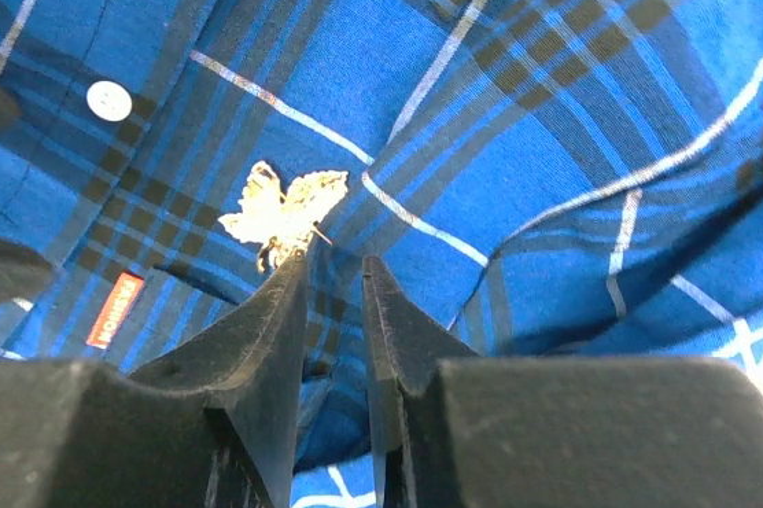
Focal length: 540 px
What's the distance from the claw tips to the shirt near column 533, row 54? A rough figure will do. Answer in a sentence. The distance from the fingertips to the shirt near column 533, row 54 is 8 centimeters.
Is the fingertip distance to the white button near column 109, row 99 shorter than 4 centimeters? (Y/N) N
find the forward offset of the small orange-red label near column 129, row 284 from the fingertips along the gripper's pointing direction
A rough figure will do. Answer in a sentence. Counting only the direction the gripper points, the small orange-red label near column 129, row 284 is ahead of the jaw tips by 1 centimeter.
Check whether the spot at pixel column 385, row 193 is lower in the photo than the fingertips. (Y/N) N.
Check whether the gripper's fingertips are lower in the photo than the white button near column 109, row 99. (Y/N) Y.
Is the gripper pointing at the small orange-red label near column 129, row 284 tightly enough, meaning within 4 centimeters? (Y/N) N
